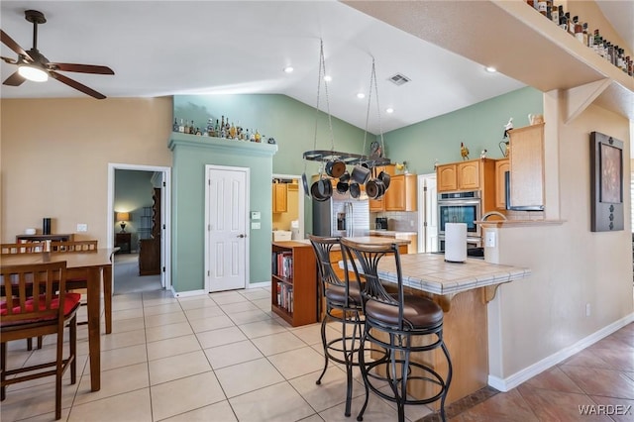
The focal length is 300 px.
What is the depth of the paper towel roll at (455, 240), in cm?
218.8
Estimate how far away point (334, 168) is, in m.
3.402
